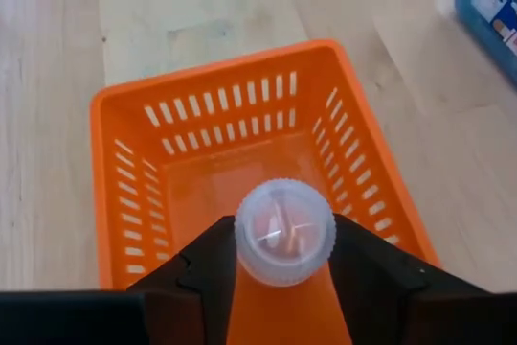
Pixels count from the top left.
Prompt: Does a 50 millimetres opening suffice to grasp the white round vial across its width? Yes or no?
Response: yes

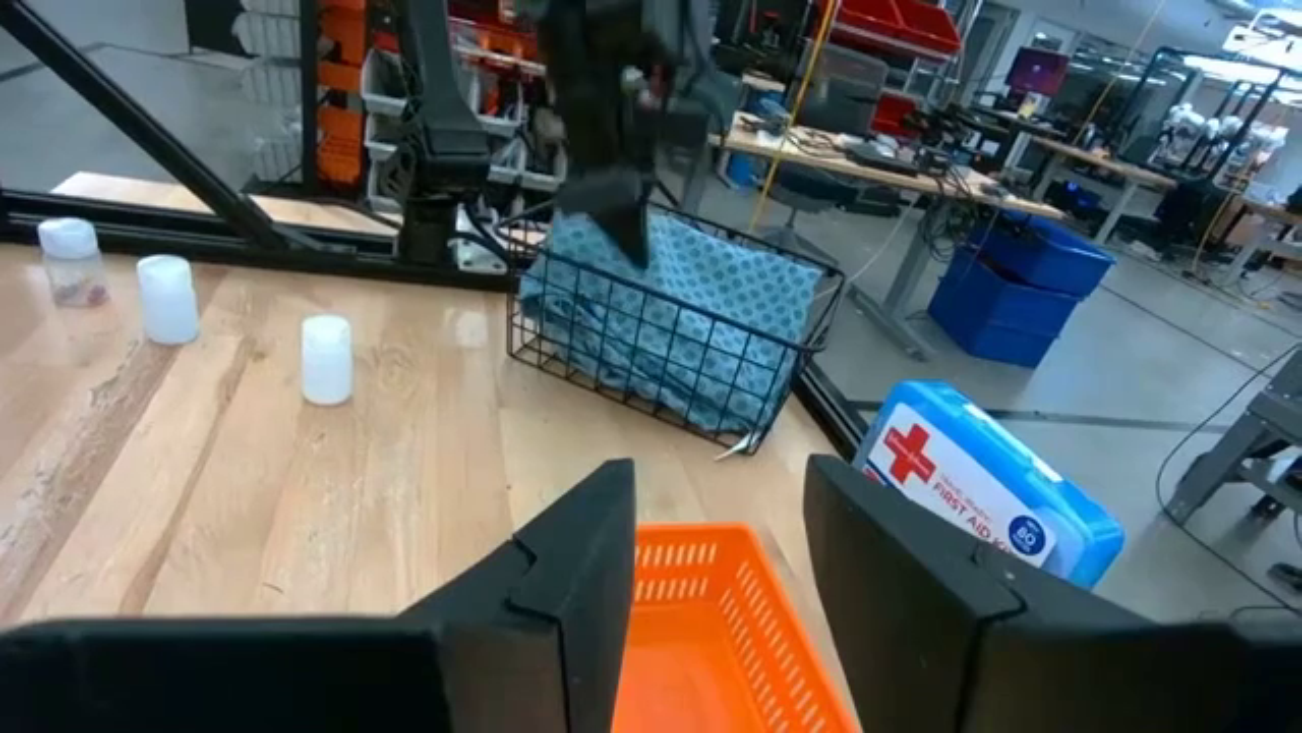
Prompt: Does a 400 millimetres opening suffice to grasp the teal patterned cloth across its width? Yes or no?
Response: yes

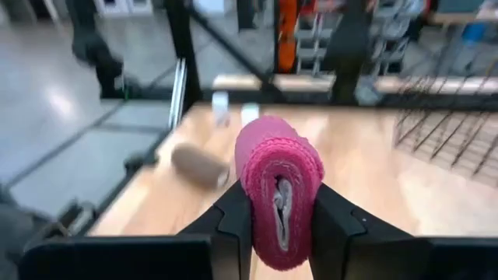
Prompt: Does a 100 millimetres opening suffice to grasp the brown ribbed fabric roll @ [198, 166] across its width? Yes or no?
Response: yes

